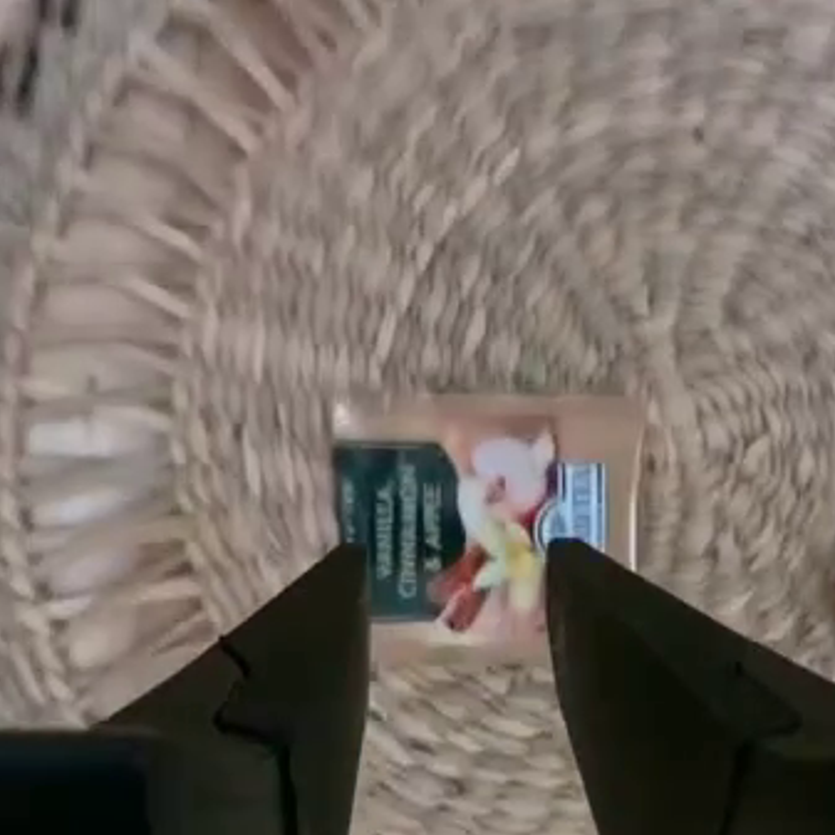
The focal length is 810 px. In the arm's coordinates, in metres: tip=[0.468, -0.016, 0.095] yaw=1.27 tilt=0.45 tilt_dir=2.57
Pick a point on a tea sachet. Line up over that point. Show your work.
Tea sachet: at (479, 514)
Where the gripper would land: (391, 553)
Error right in the picture: about 0.021 m
Error up in the picture: about 0.010 m
Picture right, in the arm's axes = (cos(yaw), sin(yaw)) = (cos(1.27), sin(1.27)) = (0.296, 0.955)
Picture up, in the arm's axes = (-sin(yaw), cos(yaw)) = (-0.955, 0.296)
Move = error right * picture right + error up * picture up = 0.021 * (0.296, 0.955) + 0.010 * (-0.955, 0.296) = (-0.003, 0.023) m
Target = tip + move = (0.468, -0.016) + (-0.003, 0.023) = (0.465, 0.007) m
Length of the move = sqrt((-0.003)^2 + 0.023^2) = 0.023 m
Lined up before moving (within 0.02 m)? 0.023 >= 0.02, so no
